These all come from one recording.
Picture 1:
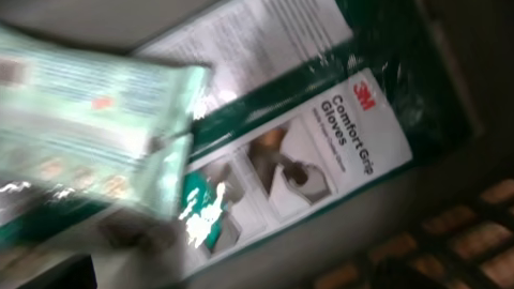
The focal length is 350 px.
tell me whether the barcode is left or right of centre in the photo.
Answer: left
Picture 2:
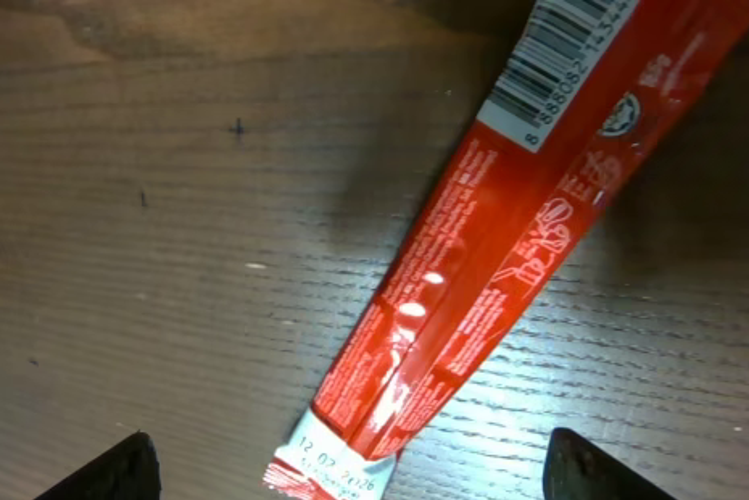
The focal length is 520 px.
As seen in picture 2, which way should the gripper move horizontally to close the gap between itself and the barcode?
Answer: right
